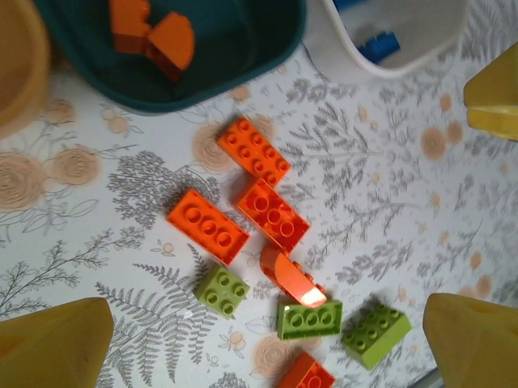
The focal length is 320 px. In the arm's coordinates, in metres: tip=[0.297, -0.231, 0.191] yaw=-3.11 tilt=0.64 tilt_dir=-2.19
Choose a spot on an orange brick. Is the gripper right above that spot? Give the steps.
Orange brick: pixel (195, 216)
Spot straight below the gripper: (177, 247)
Error right in the image ≈ 0.013 m
Error up in the image ≈ 0.026 m
Image right, in the arm's axes = (cos(yaw), sin(yaw)) = (cos(-3.11), sin(-3.11)) = (-1.000, -0.032)
Image up, in the arm's axes = (-sin(yaw), cos(yaw)) = (0.032, -1.000)
Move = error right × image right + error up × image up = 0.013 × (-1.000, -0.032) + 0.026 × (0.032, -1.000) = (-0.012, -0.026) m
Goal = tip + move = (0.297, -0.231) + (-0.012, -0.026) = (0.285, -0.257) m
Distance to move = √((-0.012)² + (-0.026)²) = 0.029 m
Lined up (within 0.02 m)? 0.029 ≥ 0.02, so no
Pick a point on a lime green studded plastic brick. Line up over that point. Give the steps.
Lime green studded plastic brick: pixel (222, 290)
Spot straight below the gripper: (177, 247)
Error right in the image ≈ 0.032 m
Error up in the image ≈ -0.034 m
Image right, in the arm's axes = (cos(yaw), sin(yaw)) = (cos(-3.11), sin(-3.11)) = (-1.000, -0.032)
Image up, in the arm's axes = (-sin(yaw), cos(yaw)) = (0.032, -1.000)
Move = error right × image right + error up × image up = 0.032 × (-1.000, -0.032) + (-0.034) × (0.032, -1.000) = (-0.033, 0.033) m
Goal = tip + move = (0.297, -0.231) + (-0.033, 0.033) = (0.264, -0.198) m
Distance to move = √((-0.033)² + 0.033²) = 0.047 m
Lined up before moving (within 0.02 m)? 0.047 ≥ 0.02, so no
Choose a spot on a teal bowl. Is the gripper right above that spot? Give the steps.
Teal bowl: pixel (245, 36)
Spot straight below the gripper: (177, 247)
Error right in the image ≈ 0.056 m
Error up in the image ≈ 0.179 m
Image right, in the arm's axes = (cos(yaw), sin(yaw)) = (cos(-3.11), sin(-3.11)) = (-1.000, -0.032)
Image up, in the arm's axes = (-sin(yaw), cos(yaw)) = (0.032, -1.000)
Move = error right × image right + error up × image up = 0.056 × (-1.000, -0.032) + 0.179 × (0.032, -1.000) = (-0.050, -0.181) m
Goal = tip + move = (0.297, -0.231) + (-0.050, -0.181) = (0.247, -0.412) m
Distance to move = √((-0.050)² + (-0.181)²) = 0.188 m
Lined up (within 0.02 m)? 0.188 ≥ 0.02, so no
